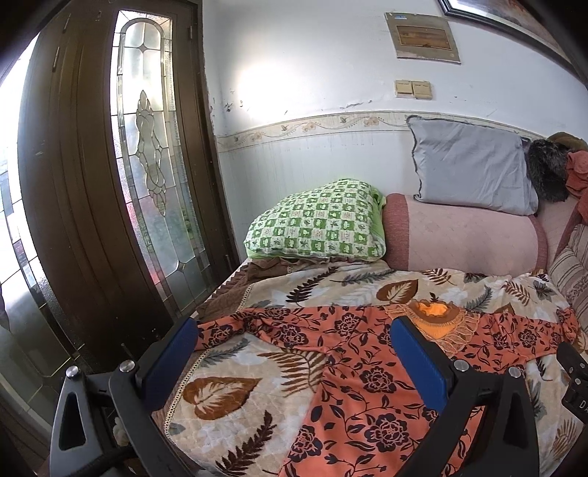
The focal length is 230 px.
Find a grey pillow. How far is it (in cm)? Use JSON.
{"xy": [466, 164], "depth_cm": 65.3}
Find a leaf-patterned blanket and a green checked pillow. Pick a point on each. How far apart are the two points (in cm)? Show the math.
Leaf-patterned blanket: pixel (233, 439), depth ≈ 28.6 cm
Green checked pillow: pixel (335, 219), depth ≈ 76.0 cm
Difference across the image ≈ 51.1 cm
Depth difference = 76.0 − 28.6 = 47.4 cm
Distance = √(difference across the image² + depth difference²) = √(51.1² + 47.4²) = 69.7 cm
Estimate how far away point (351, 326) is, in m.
0.513
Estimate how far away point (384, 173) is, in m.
0.931
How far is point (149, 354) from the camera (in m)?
0.071
